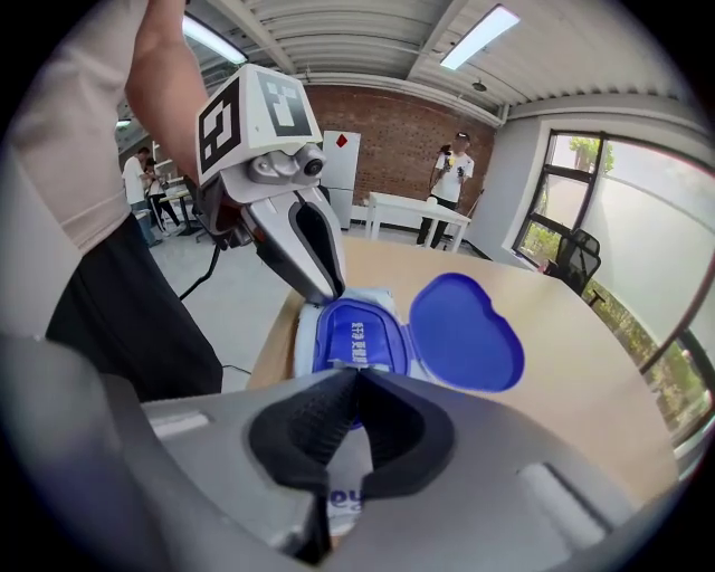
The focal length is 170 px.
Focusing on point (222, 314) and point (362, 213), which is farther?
point (362, 213)

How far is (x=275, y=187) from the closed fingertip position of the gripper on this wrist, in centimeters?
14.8

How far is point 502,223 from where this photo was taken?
246.5 centimetres

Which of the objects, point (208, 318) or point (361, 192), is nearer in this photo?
point (208, 318)

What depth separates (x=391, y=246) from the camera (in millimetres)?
415

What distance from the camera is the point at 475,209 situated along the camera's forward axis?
10.345 feet

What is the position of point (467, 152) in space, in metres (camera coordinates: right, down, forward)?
(2.168, -2.664, 2.492)

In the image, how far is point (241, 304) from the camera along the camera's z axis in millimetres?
1272

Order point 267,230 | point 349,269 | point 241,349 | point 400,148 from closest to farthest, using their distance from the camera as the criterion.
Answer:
point 267,230
point 349,269
point 241,349
point 400,148

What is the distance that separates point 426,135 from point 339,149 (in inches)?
68.55

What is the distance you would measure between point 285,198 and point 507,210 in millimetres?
3738

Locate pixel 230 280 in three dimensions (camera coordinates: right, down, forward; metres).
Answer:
(-1.301, -0.048, 1.471)

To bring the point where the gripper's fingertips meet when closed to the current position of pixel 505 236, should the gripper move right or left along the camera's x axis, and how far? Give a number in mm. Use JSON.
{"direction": "right", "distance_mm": 2639}

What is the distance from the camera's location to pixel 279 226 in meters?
0.123

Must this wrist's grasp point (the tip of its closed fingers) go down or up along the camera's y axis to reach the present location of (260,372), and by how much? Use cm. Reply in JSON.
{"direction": "down", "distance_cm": 3.8}

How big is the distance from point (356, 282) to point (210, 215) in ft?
0.705

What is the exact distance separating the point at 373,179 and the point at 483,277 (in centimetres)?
332.1

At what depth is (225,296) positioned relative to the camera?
1.300 meters

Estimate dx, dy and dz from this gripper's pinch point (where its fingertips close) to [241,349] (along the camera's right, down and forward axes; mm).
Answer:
(-788, 379, 865)

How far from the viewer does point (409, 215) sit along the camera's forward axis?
3.369m

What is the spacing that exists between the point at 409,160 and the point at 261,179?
363.5cm

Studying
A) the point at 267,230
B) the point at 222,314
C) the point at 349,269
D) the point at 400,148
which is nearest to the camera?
the point at 267,230

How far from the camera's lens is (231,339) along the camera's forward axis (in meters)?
1.012

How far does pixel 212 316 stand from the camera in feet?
3.658

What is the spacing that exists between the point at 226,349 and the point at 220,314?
1.189 feet

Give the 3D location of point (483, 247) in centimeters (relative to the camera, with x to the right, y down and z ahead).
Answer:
(254.4, -78.4, 295.7)
